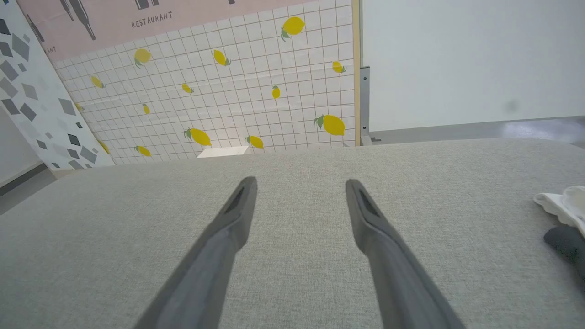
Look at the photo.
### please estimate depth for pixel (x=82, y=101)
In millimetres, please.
1009 millimetres.

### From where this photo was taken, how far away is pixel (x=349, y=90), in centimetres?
Pixel (x=349, y=90) sits about 81 centimetres away.

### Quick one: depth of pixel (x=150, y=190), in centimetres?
Close to 36 centimetres.

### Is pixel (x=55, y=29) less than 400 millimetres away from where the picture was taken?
no

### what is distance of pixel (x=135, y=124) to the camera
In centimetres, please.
It's 104 centimetres away.

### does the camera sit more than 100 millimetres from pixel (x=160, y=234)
yes

